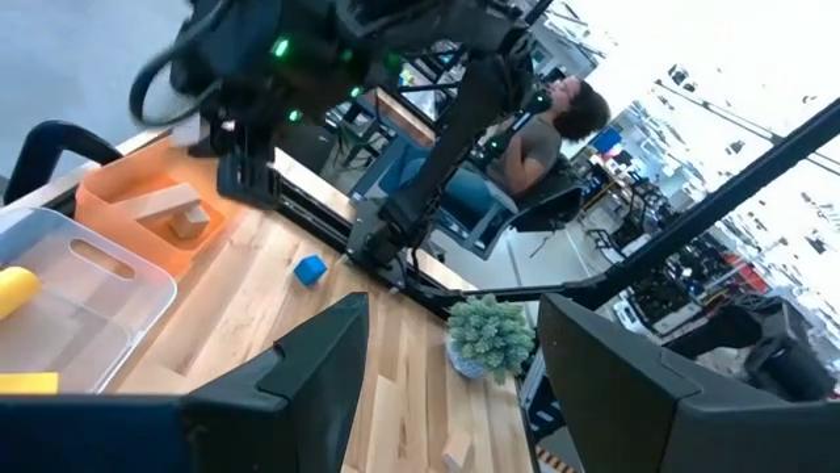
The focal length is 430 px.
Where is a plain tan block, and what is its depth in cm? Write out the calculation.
Pixel: (190, 221)
Opposite edges: (174, 230), (208, 216)
Size in pixels = √((208 - 174)² + (230 - 216)²) = 37 px
True size ≈ 4.4 cm
Distance = focal length × true size / size in pixels = 430 × 4.4 / 37 = 51.1 cm
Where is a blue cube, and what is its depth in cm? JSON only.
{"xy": [310, 270], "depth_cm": 62.3}
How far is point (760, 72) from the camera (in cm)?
364.8
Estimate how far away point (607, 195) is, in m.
4.555
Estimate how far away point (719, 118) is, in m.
3.929
